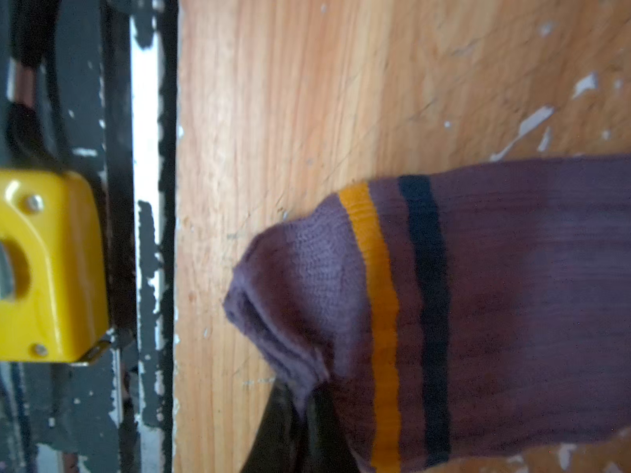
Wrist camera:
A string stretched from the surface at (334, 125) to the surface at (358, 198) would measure 2.3cm.
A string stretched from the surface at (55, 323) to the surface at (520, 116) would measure 15.7cm.
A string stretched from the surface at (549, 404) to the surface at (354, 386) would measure 7.4cm.
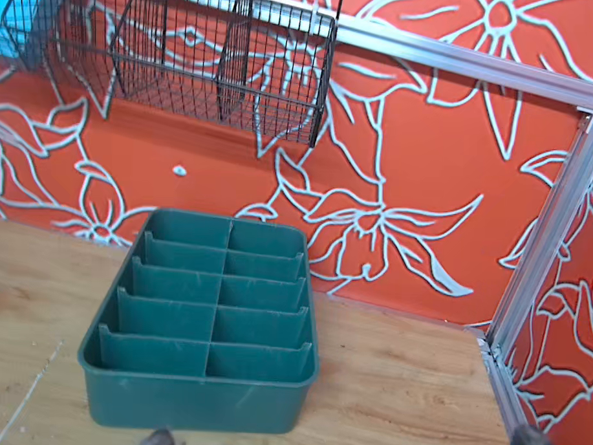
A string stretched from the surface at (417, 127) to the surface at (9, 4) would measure 49.1cm.
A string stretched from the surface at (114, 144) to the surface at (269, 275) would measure 30.3cm.
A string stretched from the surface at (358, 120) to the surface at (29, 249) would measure 51.6cm.
